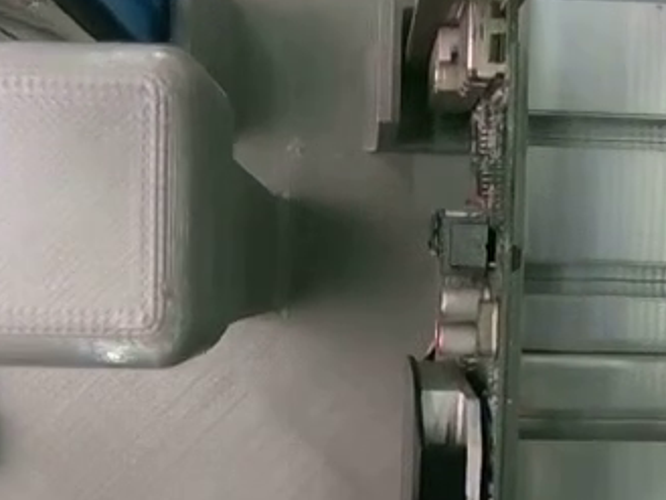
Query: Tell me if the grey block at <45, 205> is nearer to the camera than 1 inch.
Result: No
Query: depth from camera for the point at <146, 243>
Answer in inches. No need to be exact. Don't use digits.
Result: Three inches
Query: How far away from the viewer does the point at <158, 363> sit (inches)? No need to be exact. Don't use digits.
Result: Three inches
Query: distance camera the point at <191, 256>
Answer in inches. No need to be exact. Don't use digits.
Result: Three inches
